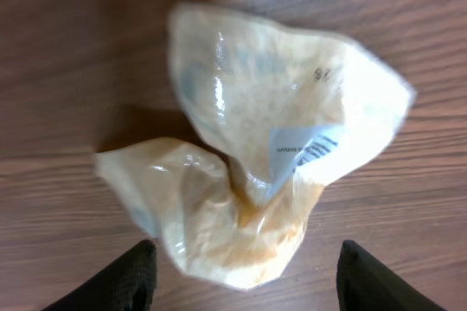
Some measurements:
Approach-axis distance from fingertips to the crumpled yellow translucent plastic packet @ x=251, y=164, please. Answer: Something like 3.9 centimeters.
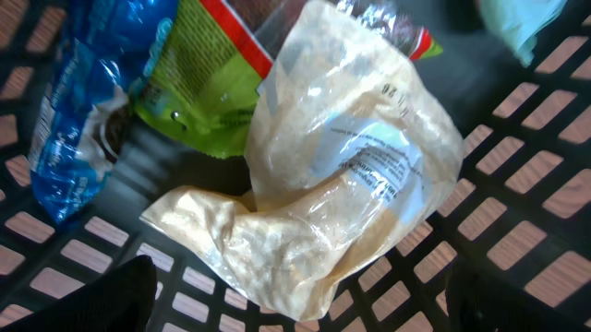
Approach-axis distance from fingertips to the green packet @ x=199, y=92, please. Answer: Something like 8.1 centimeters.
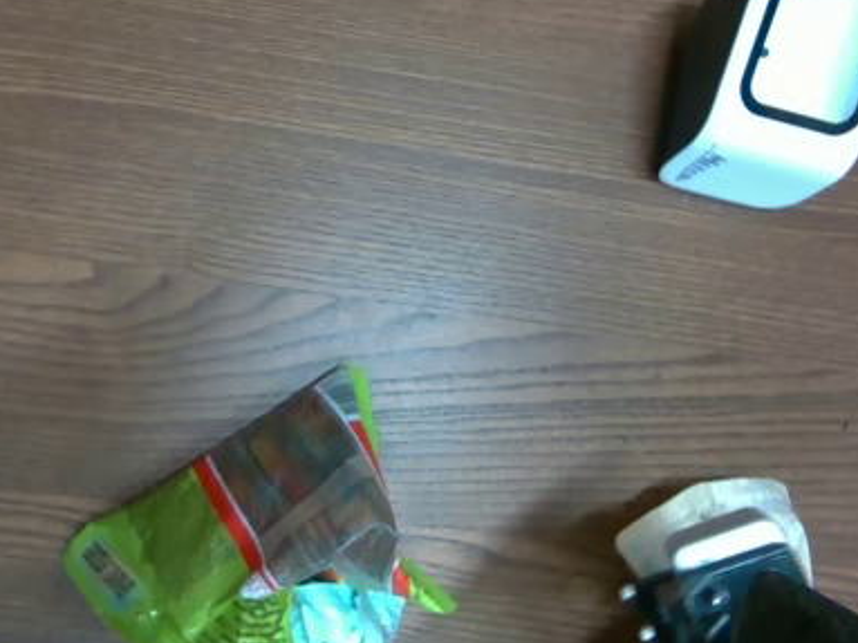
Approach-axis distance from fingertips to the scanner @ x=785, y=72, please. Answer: Something like 32.7 centimeters.
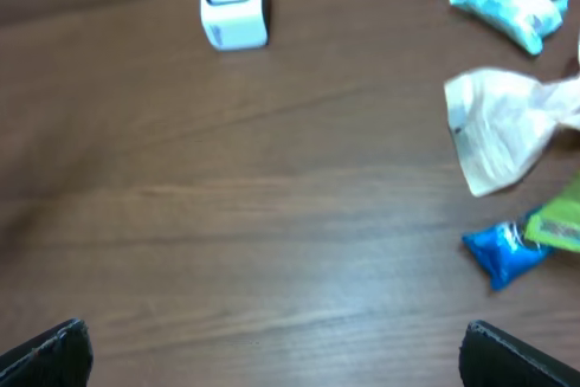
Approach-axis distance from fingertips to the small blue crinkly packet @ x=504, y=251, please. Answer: Something like 23.5 centimeters.
